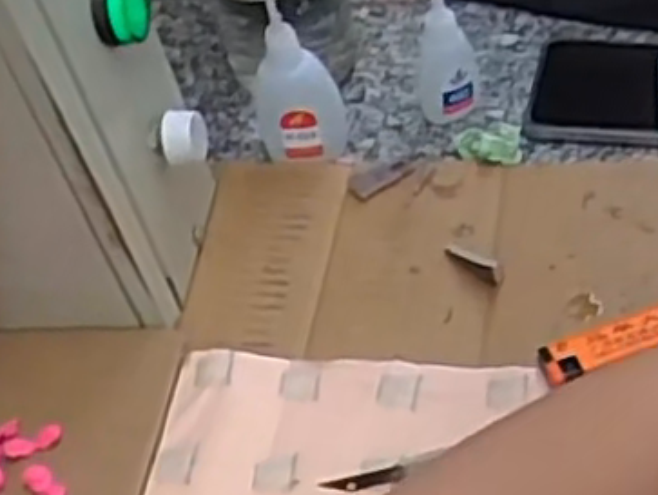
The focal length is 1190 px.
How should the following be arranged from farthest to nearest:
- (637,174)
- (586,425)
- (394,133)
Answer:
1. (394,133)
2. (637,174)
3. (586,425)

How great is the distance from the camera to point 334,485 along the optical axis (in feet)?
1.534

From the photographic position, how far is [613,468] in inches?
13.63

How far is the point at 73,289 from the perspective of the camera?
21.11 inches

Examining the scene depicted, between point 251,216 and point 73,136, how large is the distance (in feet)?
0.485

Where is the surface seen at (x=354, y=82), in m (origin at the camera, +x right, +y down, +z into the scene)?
(0.015, -0.093, 0.670)

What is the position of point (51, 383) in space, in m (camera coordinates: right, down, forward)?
(-0.120, 0.059, 0.528)

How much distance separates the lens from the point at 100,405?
1.705 feet

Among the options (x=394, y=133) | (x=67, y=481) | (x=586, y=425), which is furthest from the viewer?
(x=394, y=133)

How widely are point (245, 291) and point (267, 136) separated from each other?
98 millimetres

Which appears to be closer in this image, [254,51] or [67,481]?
[67,481]

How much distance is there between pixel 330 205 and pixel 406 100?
89mm

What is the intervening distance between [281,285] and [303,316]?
0.024 metres

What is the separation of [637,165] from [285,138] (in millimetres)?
179

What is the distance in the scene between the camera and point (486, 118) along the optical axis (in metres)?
0.626

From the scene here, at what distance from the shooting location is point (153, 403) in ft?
1.705

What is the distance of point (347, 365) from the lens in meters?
0.522

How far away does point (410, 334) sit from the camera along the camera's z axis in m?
0.528

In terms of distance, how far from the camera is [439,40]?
1.939ft

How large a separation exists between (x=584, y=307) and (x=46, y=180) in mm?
235

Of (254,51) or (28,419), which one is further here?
(254,51)

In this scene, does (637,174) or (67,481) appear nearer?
(67,481)

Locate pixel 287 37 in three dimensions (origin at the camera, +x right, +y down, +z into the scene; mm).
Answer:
(-20, -103, 585)
